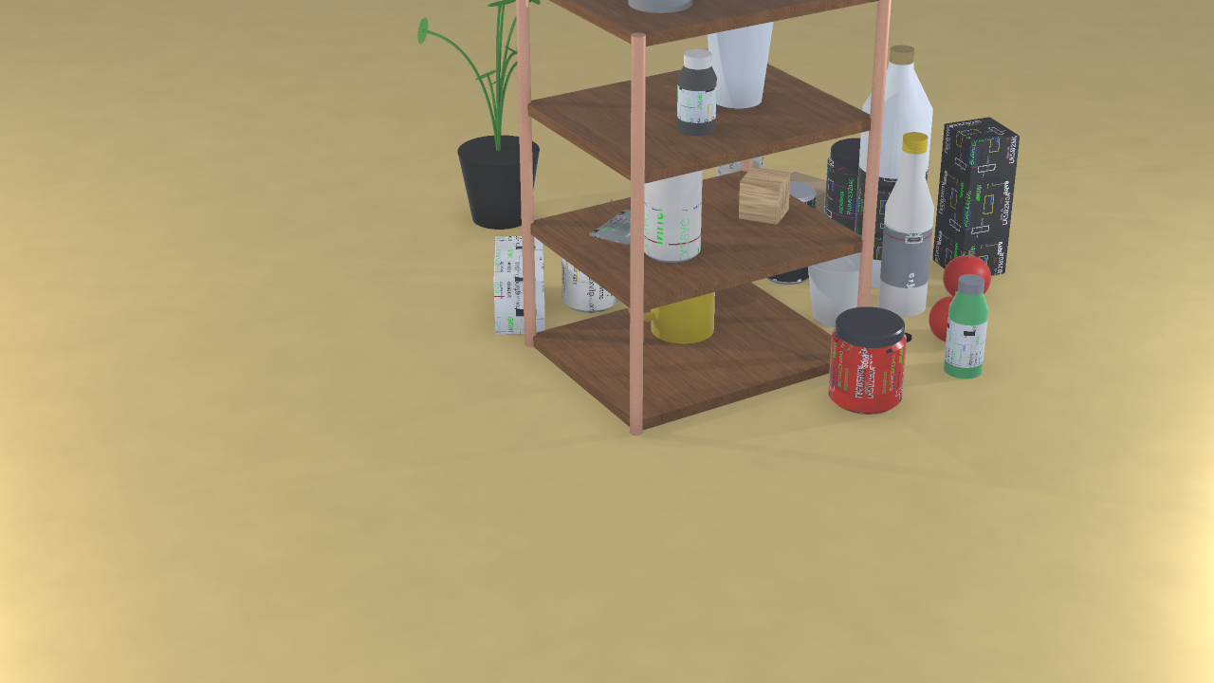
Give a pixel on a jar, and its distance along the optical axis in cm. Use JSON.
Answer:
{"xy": [867, 360], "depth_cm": 209.9}

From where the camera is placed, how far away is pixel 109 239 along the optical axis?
2.566m

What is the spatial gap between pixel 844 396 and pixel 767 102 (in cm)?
34.7

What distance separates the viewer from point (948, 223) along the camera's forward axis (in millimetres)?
2445

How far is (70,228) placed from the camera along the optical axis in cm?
260.0

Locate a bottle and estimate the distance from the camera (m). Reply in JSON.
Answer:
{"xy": [908, 233], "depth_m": 2.302}

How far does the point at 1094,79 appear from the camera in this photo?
3130 mm

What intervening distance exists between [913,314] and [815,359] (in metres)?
0.198

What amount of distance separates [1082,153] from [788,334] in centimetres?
79.8

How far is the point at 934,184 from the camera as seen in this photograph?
2.732 m

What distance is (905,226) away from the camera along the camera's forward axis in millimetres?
2299

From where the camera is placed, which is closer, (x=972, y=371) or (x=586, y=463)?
(x=586, y=463)

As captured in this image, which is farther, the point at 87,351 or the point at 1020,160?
the point at 1020,160

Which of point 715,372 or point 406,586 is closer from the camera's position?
point 406,586

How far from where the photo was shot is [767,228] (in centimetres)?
219.7

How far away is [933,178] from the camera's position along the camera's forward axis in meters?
2.751

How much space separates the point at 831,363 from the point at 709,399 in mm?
145

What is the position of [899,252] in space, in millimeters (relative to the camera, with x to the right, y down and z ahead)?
(363, -110, 2317)

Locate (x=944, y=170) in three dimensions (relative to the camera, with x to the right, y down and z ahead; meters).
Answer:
(0.440, -0.223, 2.433)
